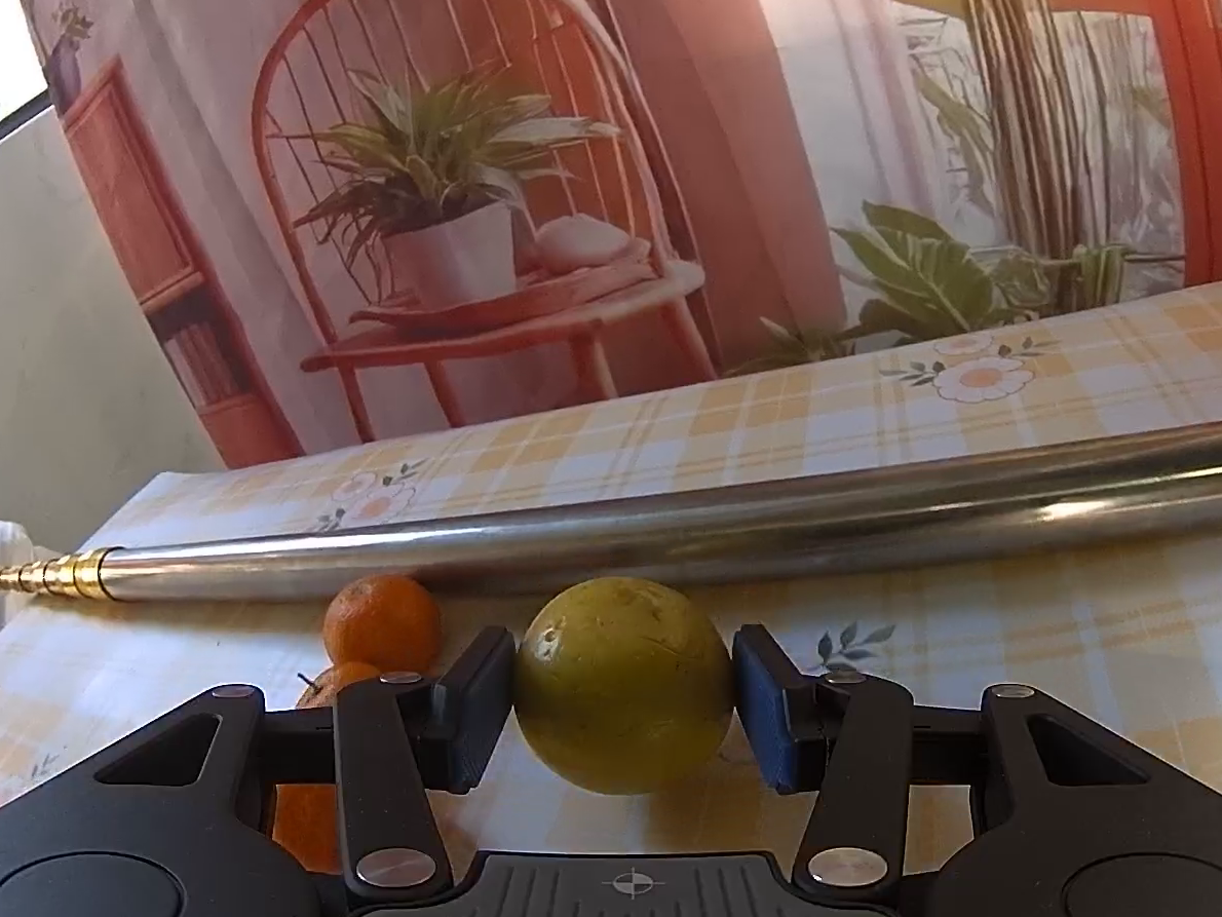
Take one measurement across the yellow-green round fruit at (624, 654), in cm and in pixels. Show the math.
Real span ≈ 4.1 cm
Edges: (624, 577), (624, 795)
Span in the image = 795 - 577 = 218 px
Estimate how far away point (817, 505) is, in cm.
19.7
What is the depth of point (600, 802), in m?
0.171
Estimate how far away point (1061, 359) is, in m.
0.264
